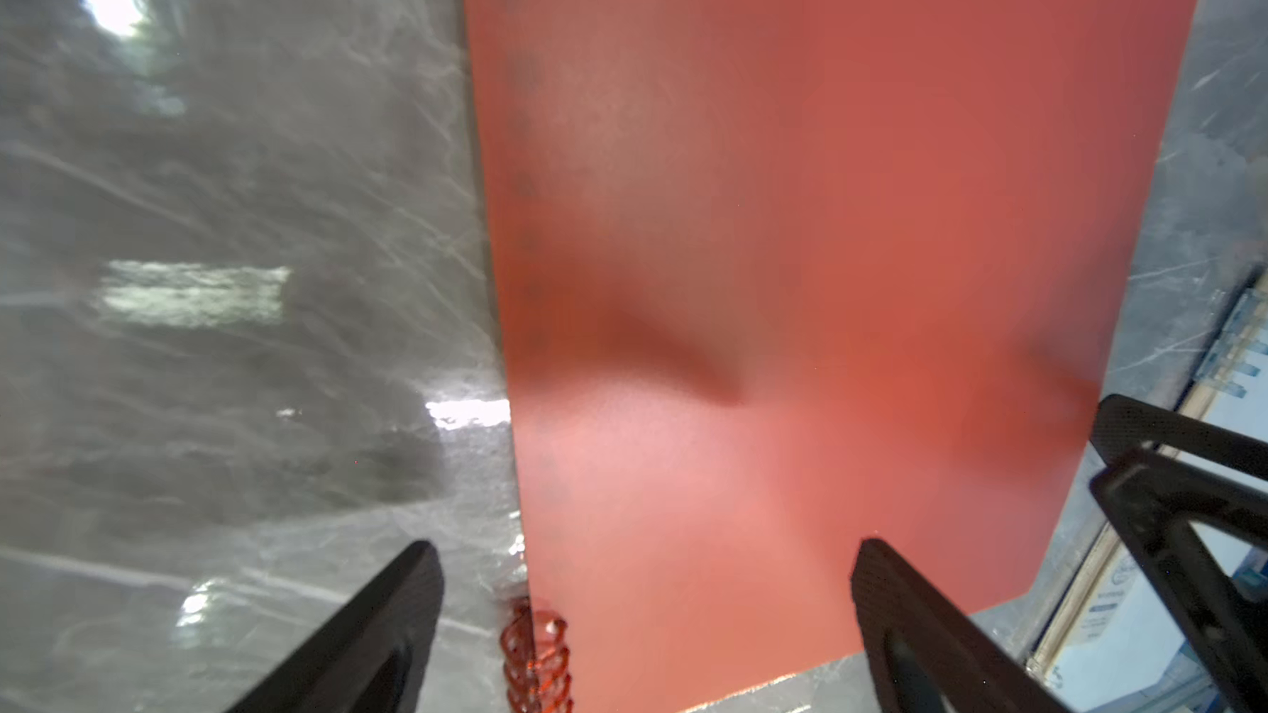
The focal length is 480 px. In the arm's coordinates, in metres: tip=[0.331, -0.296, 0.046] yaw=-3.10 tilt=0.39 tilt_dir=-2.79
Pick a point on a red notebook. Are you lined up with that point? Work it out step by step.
Red notebook: at (819, 133)
Spot straight below the gripper: (610, 473)
Offset right in the image ~ 0.051 m
Offset up in the image ~ 0.075 m
Image right, in the arm's axes = (cos(yaw), sin(yaw)) = (cos(-3.10), sin(-3.10)) = (-0.999, -0.042)
Image up, in the arm's axes = (-sin(yaw), cos(yaw)) = (0.042, -0.999)
Move = offset right * image right + offset up * image up = 0.051 * (-0.999, -0.042) + 0.075 * (0.042, -0.999) = (-0.048, -0.077) m
New position = tip + move = (0.331, -0.296) + (-0.048, -0.077) = (0.283, -0.373) m
Length of the move = sqrt((-0.048)**2 + (-0.077)**2) = 0.091 m
Lined up (within 0.02 m)? 0.091 >= 0.02, so no
